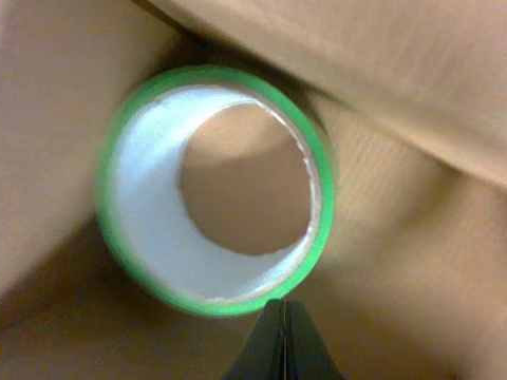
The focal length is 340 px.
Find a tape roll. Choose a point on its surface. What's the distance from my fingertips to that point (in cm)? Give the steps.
Where the fingertips would meet: at (285, 314), depth ≈ 9.5 cm
Tape roll: at (212, 281), depth ≈ 14.4 cm
Forward = object depth - fingertip depth = 14.4 - 9.5 = 4.9 cm
Right of the fingertips ≈ -3.1 cm
Down from the fingertips ≈ 0.4 cm
Straight-line distance = sqrt(forward^2 + right^2 + down^2) = sqrt(4.9^2 + (-3.1)^2 + 0.4^2) = 5.8 cm
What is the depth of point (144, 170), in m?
0.146
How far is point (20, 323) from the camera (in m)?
0.134
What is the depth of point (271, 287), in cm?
12.8
